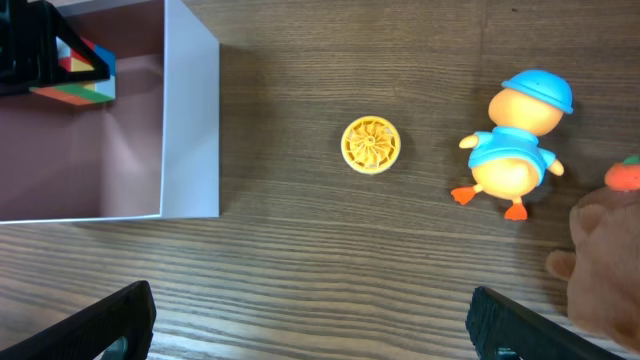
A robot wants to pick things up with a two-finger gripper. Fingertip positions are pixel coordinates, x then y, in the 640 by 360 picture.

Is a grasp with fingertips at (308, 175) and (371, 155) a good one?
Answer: No

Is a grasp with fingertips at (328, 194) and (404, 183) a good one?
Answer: No

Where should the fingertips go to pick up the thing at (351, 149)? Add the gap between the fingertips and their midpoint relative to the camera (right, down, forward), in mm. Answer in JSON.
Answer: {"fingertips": [[333, 154], [409, 144]], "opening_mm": 70, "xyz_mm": [50, -27, 302]}

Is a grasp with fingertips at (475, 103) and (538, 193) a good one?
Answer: Yes

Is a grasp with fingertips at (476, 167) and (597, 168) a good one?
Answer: No

